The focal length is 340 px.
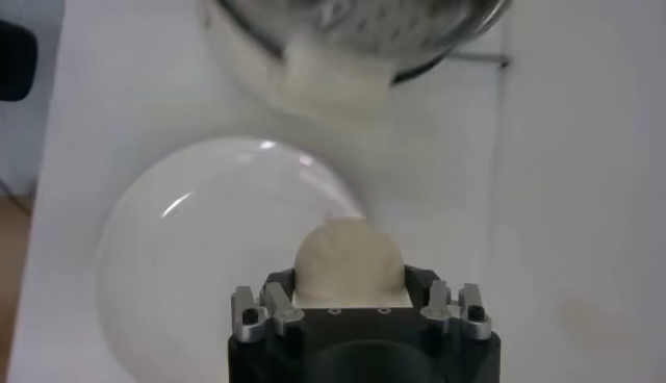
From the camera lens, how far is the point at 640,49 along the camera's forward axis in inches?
25.12

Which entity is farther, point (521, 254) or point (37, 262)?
point (521, 254)

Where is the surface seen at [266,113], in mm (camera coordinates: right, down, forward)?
(-86, -104, 428)

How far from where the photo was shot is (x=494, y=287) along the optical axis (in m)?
0.527

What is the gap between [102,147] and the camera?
0.372m

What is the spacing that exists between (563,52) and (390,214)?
43.3 cm

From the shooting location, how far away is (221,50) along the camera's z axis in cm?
41.3

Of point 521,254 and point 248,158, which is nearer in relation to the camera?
point 248,158

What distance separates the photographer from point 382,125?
47.6 centimetres

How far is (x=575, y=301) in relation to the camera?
1.893 ft

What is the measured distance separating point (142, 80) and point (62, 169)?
4.99 inches

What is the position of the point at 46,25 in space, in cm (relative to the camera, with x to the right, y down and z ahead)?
(-66.0, -39.3, 77.6)

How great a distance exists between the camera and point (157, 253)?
1.245ft

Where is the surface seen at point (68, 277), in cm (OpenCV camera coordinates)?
(-28.4, 8.4, 35.9)

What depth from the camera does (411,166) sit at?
48.8cm

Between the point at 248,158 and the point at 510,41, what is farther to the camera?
the point at 510,41

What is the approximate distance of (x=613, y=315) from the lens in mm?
602

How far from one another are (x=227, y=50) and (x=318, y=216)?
23.2 centimetres

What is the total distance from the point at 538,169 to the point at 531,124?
0.074 meters

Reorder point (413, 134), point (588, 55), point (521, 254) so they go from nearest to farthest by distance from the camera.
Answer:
point (413, 134) → point (521, 254) → point (588, 55)

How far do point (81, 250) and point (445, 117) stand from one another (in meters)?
0.492

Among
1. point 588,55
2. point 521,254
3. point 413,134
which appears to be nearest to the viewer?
point 413,134

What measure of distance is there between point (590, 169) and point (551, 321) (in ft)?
0.894
